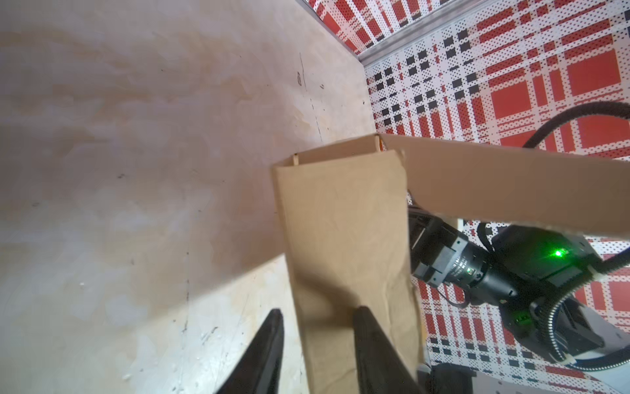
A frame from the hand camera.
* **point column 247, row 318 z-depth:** 21.8 centimetres
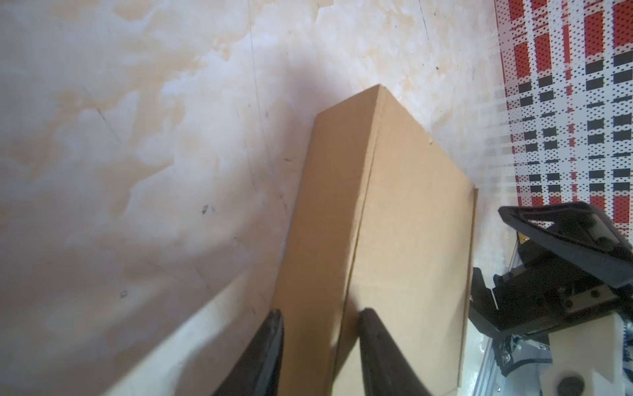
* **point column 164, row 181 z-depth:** 9.5 centimetres
